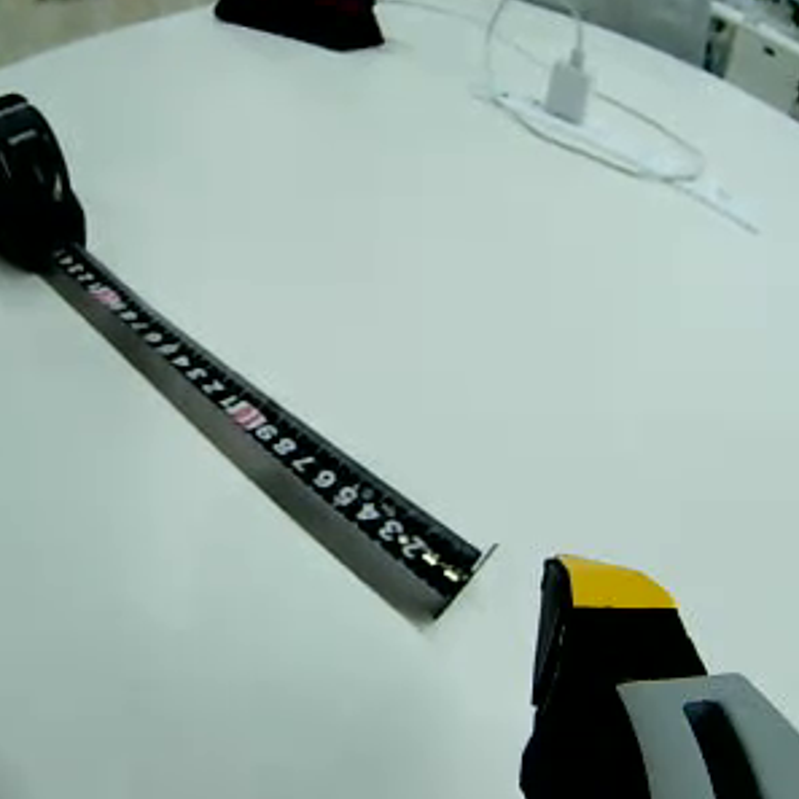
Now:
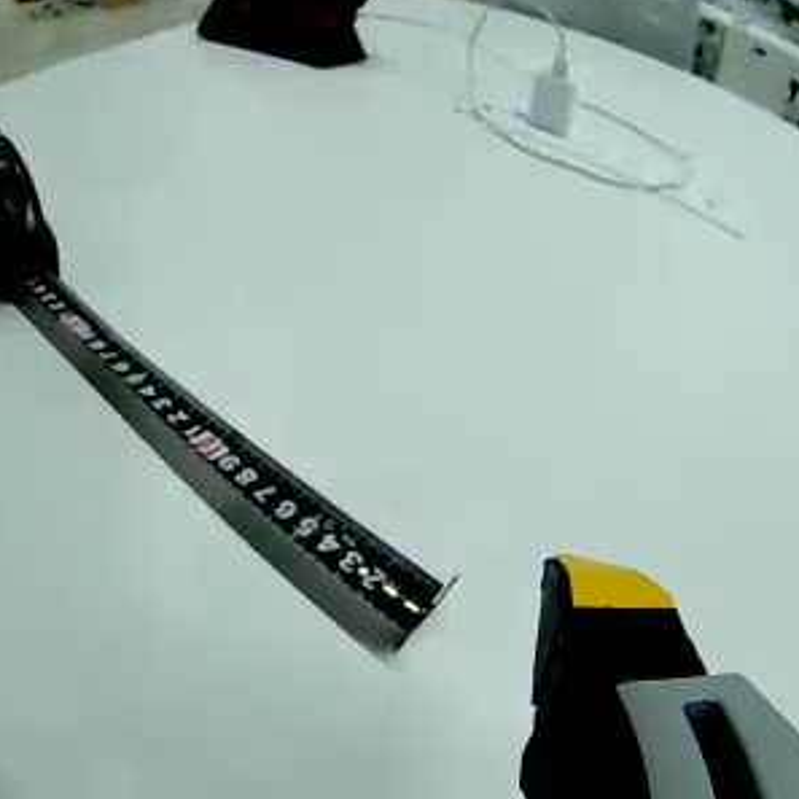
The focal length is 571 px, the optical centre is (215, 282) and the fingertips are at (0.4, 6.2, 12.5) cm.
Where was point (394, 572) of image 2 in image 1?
[433, 541]
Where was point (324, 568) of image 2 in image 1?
[364, 537]
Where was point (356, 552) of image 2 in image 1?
[395, 521]
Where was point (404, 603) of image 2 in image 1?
[444, 572]
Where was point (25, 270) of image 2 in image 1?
[52, 241]
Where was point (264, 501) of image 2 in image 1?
[303, 471]
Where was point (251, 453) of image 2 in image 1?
[289, 423]
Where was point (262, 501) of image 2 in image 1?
[301, 470]
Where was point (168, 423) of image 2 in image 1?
[203, 393]
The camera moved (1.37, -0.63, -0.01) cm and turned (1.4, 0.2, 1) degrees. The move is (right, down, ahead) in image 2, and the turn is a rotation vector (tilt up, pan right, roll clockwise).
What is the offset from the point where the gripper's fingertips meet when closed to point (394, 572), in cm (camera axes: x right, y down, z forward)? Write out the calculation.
Match in image 1: (433, 541)
Lens distortion: too large to triangulate
Depth by eye ≈ 15.9 cm
Right of the camera ≈ 5.7 cm
Down from the camera ≈ 9.2 cm
From the fingertips = (right, down, depth) - fingertips = (5.7, 9.2, 15.9) - (0.4, 6.2, 12.5) = (5.3, 3.0, 3.4) cm
Is that point where the fingertips would close? no
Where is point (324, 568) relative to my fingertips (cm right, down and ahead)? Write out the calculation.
Match in image 1: (364, 537)
Lens distortion: too large to triangulate
Depth by eye ≈ 16.3 cm
Right of the camera ≈ 3.4 cm
Down from the camera ≈ 9.1 cm
From the fingertips = (right, down, depth) - fingertips = (3.4, 9.1, 16.3) - (0.4, 6.2, 12.5) = (3.0, 2.9, 3.8) cm
Is that point where the fingertips would close? no
